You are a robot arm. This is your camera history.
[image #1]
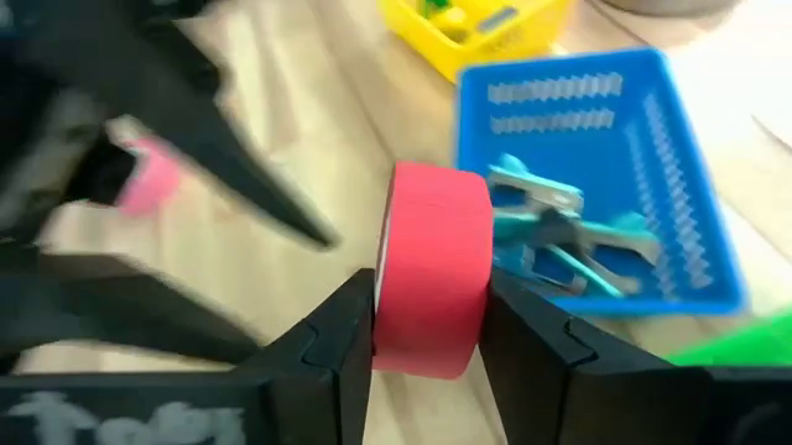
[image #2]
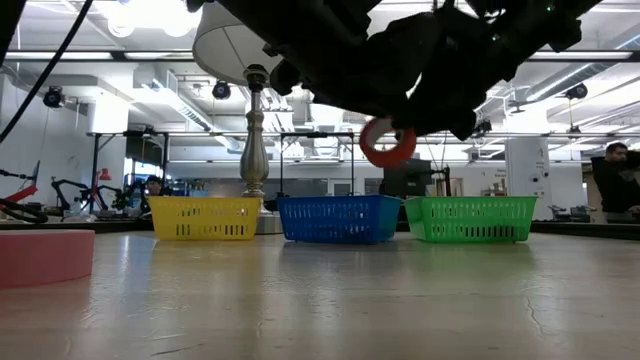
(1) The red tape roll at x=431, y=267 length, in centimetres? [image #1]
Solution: 5.4 cm, roughly.
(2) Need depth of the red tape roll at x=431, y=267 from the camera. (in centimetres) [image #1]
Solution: Looks like 9.0 cm.
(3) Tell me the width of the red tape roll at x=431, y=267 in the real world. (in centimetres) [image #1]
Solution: The red tape roll at x=431, y=267: about 2.5 cm.
